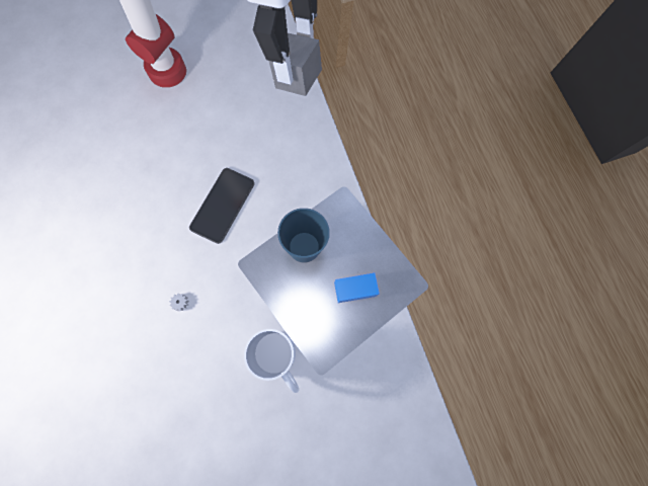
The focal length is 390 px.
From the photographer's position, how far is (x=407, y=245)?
4.733ft

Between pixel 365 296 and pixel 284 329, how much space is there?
161 millimetres

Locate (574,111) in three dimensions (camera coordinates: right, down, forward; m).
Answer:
(1.043, -0.546, 1.605)

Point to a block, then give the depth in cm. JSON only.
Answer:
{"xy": [301, 65], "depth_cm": 54.6}

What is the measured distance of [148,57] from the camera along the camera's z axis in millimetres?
741

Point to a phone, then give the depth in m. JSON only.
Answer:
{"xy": [222, 206], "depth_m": 0.756}

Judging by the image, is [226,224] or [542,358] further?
[542,358]

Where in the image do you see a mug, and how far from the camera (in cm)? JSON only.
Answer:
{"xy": [271, 356], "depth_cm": 69.1}

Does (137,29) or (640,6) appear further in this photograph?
(640,6)

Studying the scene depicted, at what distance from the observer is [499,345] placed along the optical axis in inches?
53.62

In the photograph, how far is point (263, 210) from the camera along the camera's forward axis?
0.766 metres

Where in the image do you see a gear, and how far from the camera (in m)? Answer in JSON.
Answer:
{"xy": [176, 302], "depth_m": 0.702}

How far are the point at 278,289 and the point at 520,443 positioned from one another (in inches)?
43.05

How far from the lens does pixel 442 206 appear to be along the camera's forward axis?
1.489 m

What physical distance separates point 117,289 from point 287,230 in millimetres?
334

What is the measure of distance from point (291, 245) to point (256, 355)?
212mm

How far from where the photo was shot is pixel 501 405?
1.311 m

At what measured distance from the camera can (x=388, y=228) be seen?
1.457 metres

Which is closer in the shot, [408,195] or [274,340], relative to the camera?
[274,340]

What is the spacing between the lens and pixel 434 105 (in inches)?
63.09

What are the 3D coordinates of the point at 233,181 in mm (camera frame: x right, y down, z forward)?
(-181, -122, 770)
